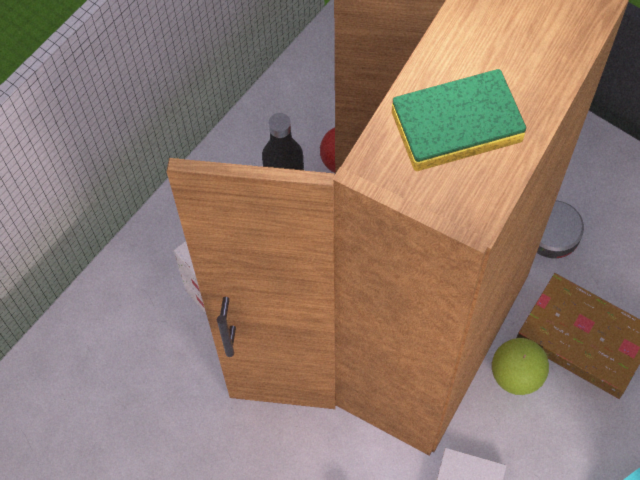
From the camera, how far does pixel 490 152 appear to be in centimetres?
106.9

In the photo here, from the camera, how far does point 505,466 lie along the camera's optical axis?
1613 millimetres

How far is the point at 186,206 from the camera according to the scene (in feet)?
3.70

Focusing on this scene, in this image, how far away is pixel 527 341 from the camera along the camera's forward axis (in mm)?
1648

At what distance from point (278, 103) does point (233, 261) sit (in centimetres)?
70.3

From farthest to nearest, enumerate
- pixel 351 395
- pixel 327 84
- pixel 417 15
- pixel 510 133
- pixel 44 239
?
1. pixel 327 84
2. pixel 44 239
3. pixel 351 395
4. pixel 417 15
5. pixel 510 133

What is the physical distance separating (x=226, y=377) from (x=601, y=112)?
2.557 ft

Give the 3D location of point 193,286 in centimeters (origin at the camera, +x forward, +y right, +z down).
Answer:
(167.5, -18.1, 6.6)

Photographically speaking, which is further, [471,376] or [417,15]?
[471,376]

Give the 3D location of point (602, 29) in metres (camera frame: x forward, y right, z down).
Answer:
(1.125, 0.271, -0.202)

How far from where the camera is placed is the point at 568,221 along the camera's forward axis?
1.76 meters

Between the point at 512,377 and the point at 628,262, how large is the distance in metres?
0.29

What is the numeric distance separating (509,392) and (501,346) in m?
0.07

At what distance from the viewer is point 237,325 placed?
1409mm

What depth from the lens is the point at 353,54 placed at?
1.39 m

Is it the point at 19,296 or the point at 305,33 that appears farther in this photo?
the point at 305,33

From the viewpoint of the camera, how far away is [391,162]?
1067 mm

